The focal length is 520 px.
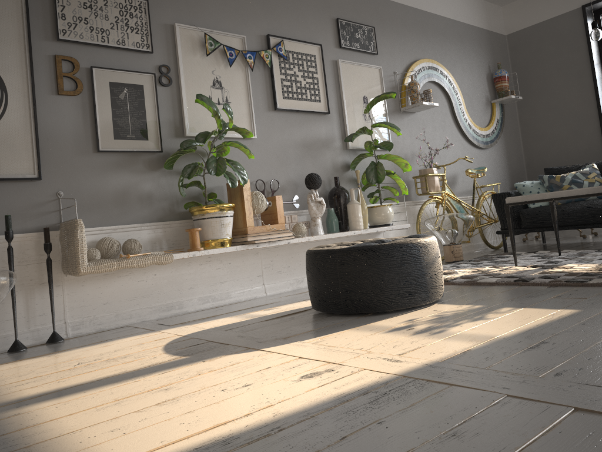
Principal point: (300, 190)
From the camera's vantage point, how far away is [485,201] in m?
5.88

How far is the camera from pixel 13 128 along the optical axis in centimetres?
285

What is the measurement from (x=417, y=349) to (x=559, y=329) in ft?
1.71

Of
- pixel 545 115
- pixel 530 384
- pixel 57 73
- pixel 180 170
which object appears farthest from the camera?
pixel 545 115

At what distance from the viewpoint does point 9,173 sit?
2.81 m

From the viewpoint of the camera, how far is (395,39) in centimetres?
519

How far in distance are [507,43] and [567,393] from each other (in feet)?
20.6

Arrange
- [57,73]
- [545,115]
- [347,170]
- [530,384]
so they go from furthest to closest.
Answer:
[545,115] → [347,170] → [57,73] → [530,384]

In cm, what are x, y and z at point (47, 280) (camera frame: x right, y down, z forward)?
(-140, 50, 288)

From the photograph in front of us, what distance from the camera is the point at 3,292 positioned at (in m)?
2.40

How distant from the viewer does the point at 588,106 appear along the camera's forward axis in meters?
5.98

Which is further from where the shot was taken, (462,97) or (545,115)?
(545,115)

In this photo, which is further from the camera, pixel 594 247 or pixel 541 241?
pixel 541 241

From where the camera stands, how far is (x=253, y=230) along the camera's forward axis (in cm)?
349

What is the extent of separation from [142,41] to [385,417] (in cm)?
294

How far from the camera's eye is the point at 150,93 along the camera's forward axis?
3.40m

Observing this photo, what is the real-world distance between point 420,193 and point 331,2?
1931 mm

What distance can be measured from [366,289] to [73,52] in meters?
2.23

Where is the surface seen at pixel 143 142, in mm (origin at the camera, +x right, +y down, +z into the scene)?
(-1008, -308, 3321)

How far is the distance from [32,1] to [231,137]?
1473mm

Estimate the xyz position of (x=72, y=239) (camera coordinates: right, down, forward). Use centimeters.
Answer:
(-120, 26, 273)

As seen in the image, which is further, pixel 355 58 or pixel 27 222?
pixel 355 58

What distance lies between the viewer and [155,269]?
329 cm
